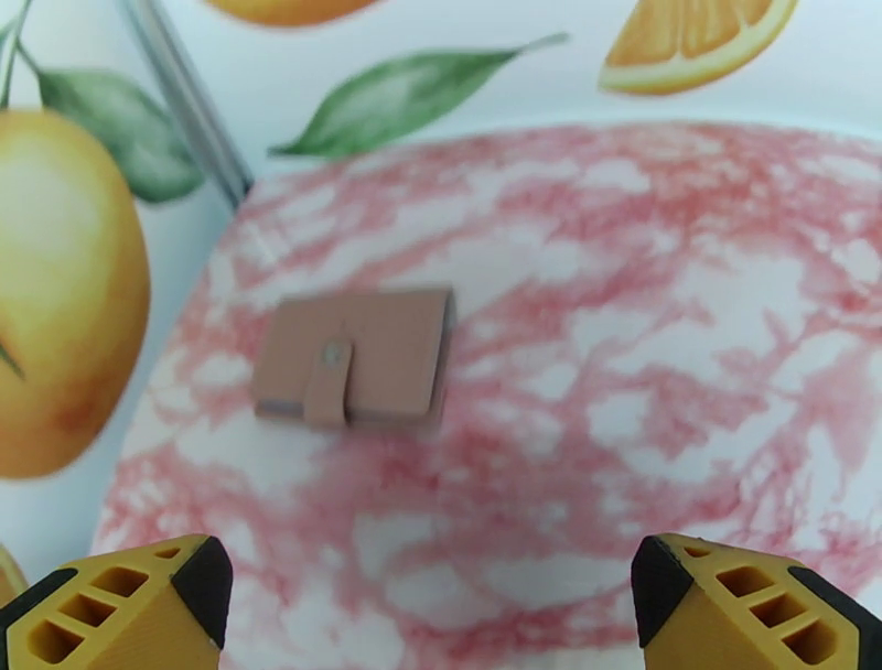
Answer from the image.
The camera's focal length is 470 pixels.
The arm's lateral step to align the jaws with the tan leather wallet is 42 mm left.
The approach-axis offset between the TCP and the tan leather wallet is 137 mm.
